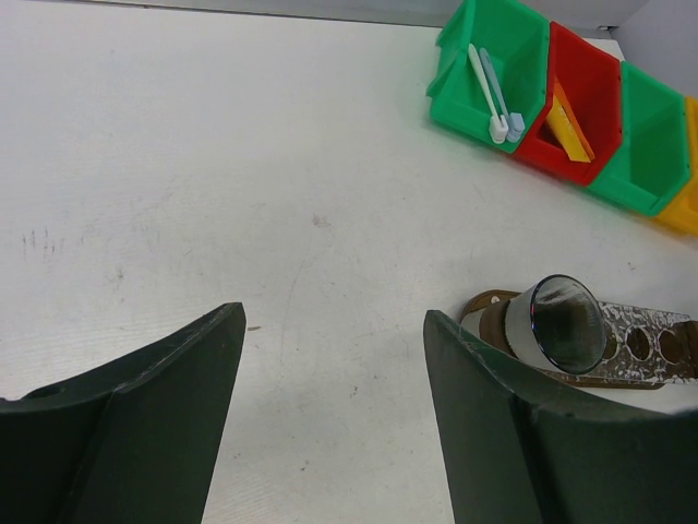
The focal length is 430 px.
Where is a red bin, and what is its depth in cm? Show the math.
Location: (587, 71)
Edge pixels: (559, 177), (596, 48)
Size in the image = sqrt((596 - 559)^2 + (177 - 48)^2) = 134 px
Physical size ≈ 18.5 cm
Depth = focal length * physical size / size in the image = 430 * 18.5 / 134 = 59.4 cm
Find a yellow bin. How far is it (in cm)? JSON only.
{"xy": [680, 215], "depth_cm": 59.3}
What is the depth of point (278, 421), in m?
0.382
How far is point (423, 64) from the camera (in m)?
0.563
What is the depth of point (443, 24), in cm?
61.6
